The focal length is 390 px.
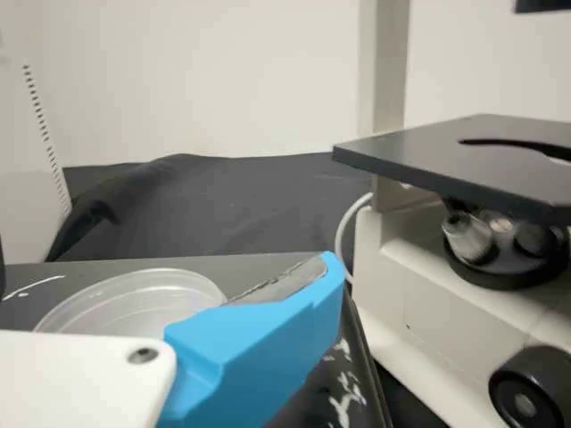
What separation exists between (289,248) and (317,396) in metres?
0.443

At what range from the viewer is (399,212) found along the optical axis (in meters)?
0.318

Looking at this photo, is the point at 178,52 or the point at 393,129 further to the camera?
the point at 178,52

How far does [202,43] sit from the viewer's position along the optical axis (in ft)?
3.346

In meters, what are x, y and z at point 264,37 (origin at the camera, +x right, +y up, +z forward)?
(-0.044, 0.452, 0.997)

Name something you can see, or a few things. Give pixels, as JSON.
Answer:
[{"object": "dish", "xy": [133, 299]}]

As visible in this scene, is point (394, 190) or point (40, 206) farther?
point (40, 206)

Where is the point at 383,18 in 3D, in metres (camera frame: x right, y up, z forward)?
(0.078, 0.152, 0.302)

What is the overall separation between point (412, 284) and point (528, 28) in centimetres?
86.0

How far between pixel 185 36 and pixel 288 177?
19.18 inches

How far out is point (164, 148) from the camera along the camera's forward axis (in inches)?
45.90

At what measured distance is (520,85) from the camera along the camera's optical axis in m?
0.911

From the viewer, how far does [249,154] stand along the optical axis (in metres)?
1.146

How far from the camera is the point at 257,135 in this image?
1.115m

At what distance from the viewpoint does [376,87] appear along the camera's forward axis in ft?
1.037

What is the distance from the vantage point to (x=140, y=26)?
1.019m

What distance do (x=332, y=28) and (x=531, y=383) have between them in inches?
37.65

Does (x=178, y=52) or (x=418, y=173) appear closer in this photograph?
(x=418, y=173)
